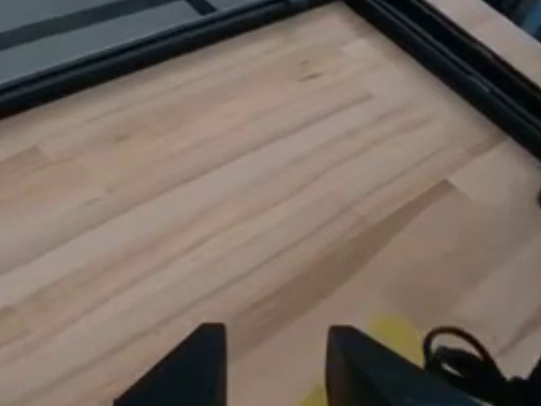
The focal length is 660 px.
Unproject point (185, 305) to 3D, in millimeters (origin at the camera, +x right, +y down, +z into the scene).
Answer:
(-62, 74, 469)

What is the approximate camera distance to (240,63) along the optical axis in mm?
663

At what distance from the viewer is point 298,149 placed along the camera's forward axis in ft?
1.99

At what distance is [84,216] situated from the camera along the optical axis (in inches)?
19.49

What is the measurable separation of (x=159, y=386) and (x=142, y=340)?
379 mm

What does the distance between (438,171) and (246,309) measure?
10.30 inches

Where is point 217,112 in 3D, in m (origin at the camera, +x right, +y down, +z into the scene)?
(-0.050, -0.082, 0.607)

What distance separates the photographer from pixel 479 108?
72.2 cm

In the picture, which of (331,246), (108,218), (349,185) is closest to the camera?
(108,218)

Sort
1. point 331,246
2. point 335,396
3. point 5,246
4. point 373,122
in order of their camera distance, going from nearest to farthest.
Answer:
point 335,396
point 5,246
point 331,246
point 373,122

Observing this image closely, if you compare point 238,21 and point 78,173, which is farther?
point 238,21

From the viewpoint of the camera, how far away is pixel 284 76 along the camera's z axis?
670 mm

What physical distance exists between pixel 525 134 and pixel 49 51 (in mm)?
1551

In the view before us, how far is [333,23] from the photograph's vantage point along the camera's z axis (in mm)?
756

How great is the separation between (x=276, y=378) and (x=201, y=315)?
7.0 cm

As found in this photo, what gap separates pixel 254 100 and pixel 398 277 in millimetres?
219

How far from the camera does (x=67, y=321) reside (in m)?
0.44

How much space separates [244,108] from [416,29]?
0.841 ft

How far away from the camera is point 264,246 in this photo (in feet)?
1.72

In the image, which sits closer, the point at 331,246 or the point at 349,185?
the point at 331,246

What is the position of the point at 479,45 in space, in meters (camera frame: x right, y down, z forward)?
(0.232, -0.175, 0.765)

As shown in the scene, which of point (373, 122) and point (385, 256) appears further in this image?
point (373, 122)

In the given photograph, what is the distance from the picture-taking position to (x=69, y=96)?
571mm
